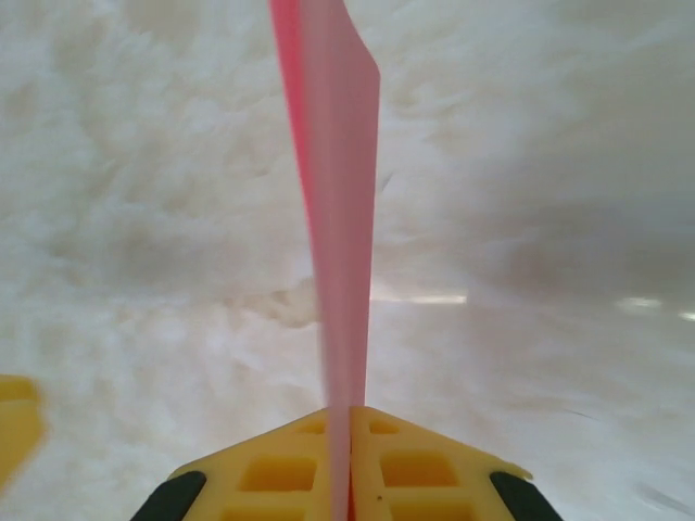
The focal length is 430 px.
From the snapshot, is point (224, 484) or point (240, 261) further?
point (240, 261)

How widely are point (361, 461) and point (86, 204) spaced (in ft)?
1.018

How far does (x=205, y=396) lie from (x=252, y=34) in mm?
207

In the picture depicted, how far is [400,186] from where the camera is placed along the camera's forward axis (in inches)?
7.67

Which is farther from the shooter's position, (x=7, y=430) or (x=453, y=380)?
(x=453, y=380)

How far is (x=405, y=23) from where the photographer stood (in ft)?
0.644

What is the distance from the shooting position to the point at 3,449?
5.18 inches

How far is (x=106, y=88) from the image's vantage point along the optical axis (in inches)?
11.62

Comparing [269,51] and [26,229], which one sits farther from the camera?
[26,229]

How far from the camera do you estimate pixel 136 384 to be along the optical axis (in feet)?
0.894

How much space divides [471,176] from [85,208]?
269 mm

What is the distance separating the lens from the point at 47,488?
314 mm

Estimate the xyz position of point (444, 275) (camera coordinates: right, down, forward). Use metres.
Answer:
(0.042, 0.004, 0.184)

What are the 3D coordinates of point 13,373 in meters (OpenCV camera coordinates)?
(-0.269, 0.088, 0.340)

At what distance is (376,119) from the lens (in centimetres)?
20.6

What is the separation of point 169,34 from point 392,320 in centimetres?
22.9

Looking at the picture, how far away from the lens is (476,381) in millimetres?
177

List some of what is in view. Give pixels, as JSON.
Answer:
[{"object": "folded paper", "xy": [339, 216]}]
